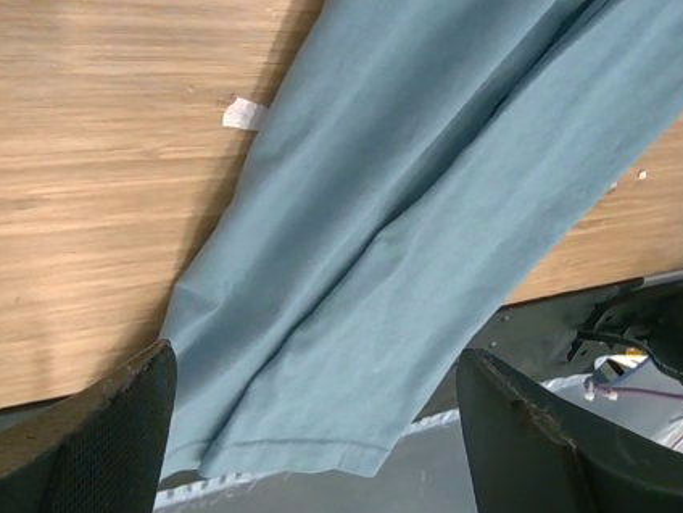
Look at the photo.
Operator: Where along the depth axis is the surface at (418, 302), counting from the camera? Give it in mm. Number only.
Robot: 361
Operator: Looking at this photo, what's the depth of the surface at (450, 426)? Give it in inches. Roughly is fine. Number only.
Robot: 20
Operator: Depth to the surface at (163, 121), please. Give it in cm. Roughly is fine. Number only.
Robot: 22
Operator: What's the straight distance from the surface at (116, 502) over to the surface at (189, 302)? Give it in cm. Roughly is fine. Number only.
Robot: 18
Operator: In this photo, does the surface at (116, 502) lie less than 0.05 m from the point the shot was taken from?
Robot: nope
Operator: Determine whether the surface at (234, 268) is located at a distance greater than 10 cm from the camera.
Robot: yep
